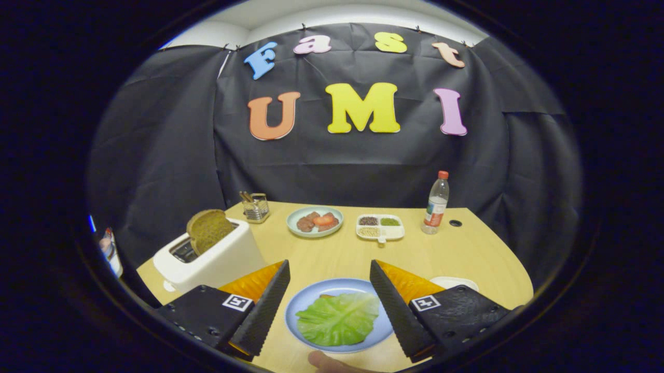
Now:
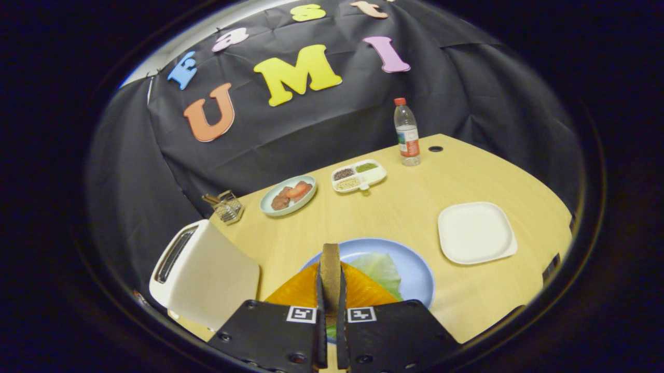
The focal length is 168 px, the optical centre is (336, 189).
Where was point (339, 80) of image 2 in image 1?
[397, 128]
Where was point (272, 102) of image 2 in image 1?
[330, 128]
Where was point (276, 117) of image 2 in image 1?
[329, 143]
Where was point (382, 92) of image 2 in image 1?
[431, 152]
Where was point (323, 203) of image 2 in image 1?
[342, 240]
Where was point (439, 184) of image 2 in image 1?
[441, 255]
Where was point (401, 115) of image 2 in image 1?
[439, 187]
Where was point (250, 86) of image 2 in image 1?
[317, 104]
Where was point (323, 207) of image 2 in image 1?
[341, 244]
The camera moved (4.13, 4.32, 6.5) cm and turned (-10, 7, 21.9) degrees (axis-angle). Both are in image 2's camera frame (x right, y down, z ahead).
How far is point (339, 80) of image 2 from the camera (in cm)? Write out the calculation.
Match in image 1: (397, 128)
Lens distortion: too large to triangulate
Estimated depth ≈ 60.4 cm
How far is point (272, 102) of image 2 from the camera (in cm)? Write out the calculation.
Match in image 1: (330, 128)
Lens distortion: too large to triangulate
Estimated depth ≈ 62.7 cm
